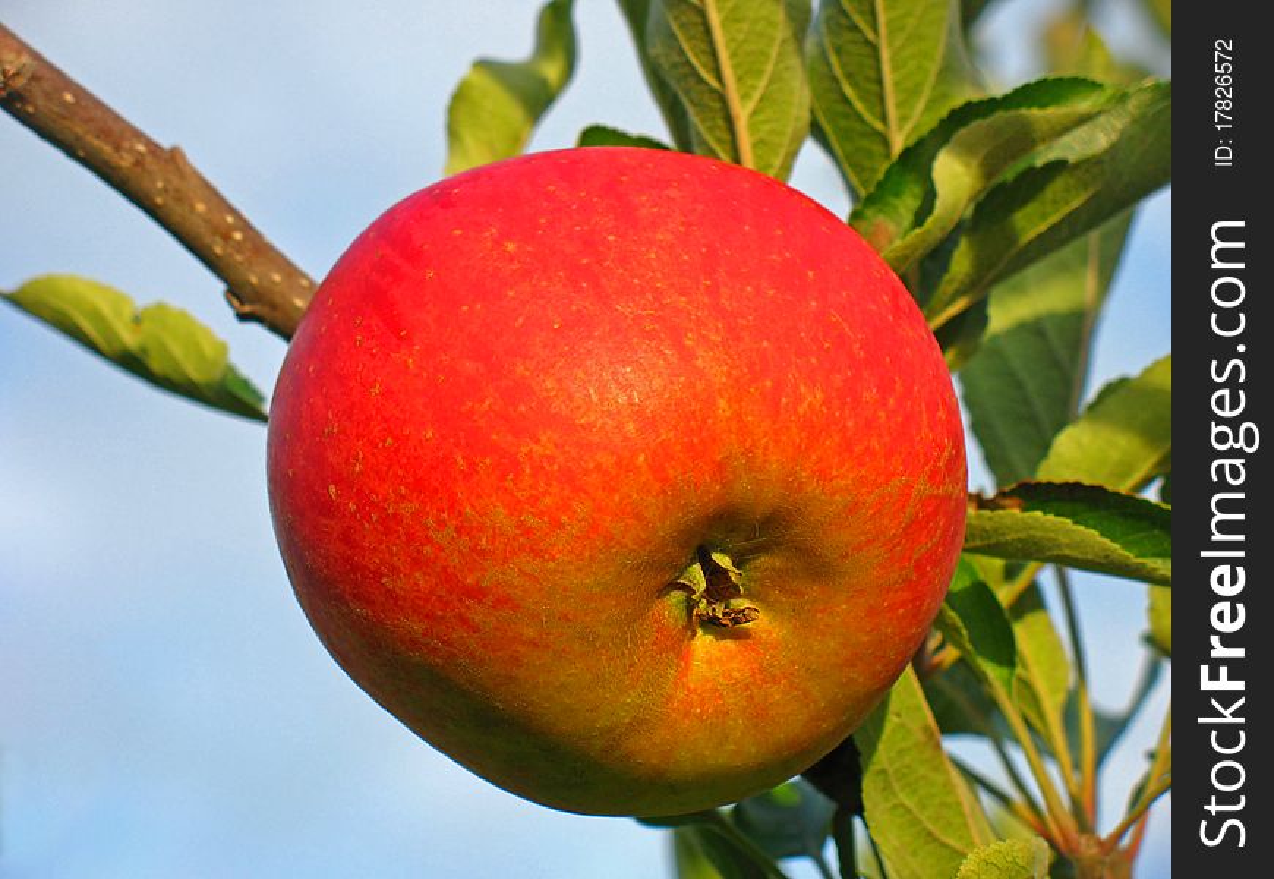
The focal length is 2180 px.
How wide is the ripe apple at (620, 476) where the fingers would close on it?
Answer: Something like 7.3 cm.
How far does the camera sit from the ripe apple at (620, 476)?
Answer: Around 22.0 cm.
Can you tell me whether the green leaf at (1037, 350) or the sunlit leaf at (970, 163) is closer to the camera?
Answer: The sunlit leaf, it seems.
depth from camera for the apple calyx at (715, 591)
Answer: Its depth is about 23.8 cm.
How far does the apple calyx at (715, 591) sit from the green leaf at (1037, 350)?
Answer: Somewhere around 12.4 cm.
